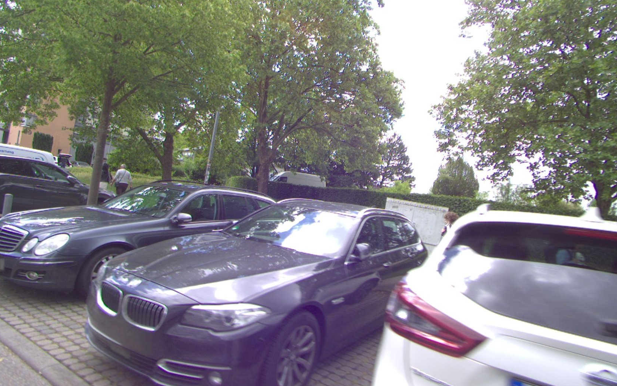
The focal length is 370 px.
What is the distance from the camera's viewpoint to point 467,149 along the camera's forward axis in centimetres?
1453

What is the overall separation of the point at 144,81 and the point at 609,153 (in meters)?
11.6

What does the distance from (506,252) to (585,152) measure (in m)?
11.6

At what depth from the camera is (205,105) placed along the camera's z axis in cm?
895

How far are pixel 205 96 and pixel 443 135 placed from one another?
11797 millimetres

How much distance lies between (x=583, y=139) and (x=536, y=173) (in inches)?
179

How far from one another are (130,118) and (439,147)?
511 inches

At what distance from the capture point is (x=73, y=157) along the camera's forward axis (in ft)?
176

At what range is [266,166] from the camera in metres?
23.0

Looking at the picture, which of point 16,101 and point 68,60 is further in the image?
point 16,101

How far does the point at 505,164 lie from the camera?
48.5 feet

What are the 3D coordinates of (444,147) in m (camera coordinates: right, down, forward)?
(6.40, -2.02, 16.99)

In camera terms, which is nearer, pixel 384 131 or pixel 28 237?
pixel 28 237

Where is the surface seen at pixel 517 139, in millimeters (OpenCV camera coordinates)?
(8784, -2154, 15119)

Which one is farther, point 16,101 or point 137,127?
point 16,101

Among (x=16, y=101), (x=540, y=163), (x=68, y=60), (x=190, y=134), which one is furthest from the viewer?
(x=190, y=134)

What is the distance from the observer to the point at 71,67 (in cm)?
578

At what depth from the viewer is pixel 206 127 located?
30.6 m

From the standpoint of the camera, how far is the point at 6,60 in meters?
7.16

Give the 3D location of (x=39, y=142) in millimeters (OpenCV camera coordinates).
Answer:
(-32294, -5872, 45833)

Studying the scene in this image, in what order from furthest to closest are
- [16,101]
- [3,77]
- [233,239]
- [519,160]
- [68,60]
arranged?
[3,77] > [16,101] > [519,160] > [68,60] > [233,239]

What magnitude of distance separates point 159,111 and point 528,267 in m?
9.89

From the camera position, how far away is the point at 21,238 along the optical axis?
13.4 ft
